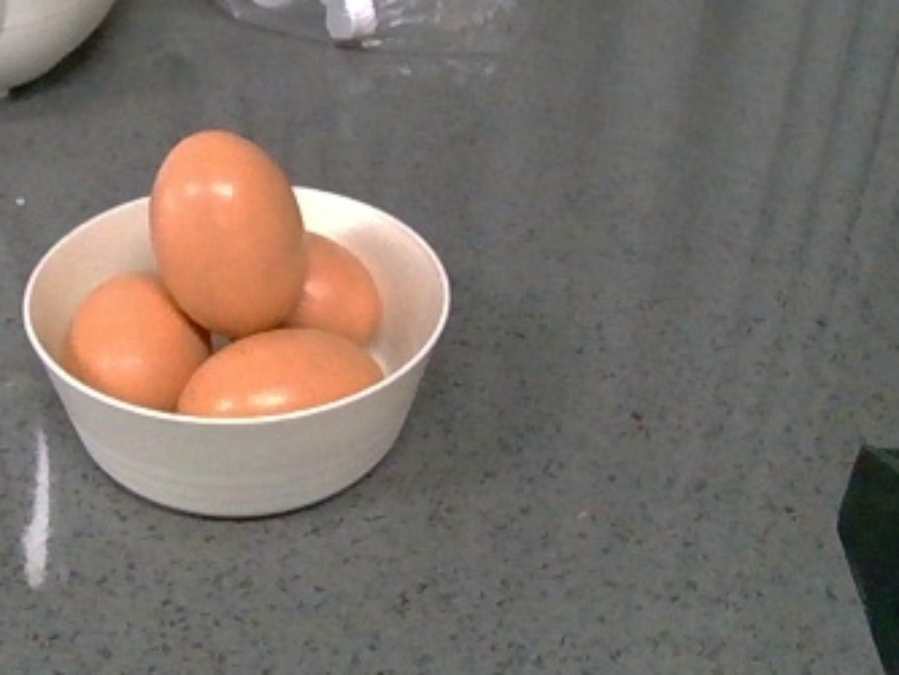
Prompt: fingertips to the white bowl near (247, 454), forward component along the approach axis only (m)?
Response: roughly 0.128 metres

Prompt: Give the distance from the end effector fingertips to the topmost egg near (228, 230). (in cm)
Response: roughly 19.2 centimetres

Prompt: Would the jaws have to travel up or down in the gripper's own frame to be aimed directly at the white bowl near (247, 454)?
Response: down

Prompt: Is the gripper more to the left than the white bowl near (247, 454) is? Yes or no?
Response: no

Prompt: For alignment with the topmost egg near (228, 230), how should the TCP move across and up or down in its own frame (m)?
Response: left 0.028 metres, then down 0.073 metres

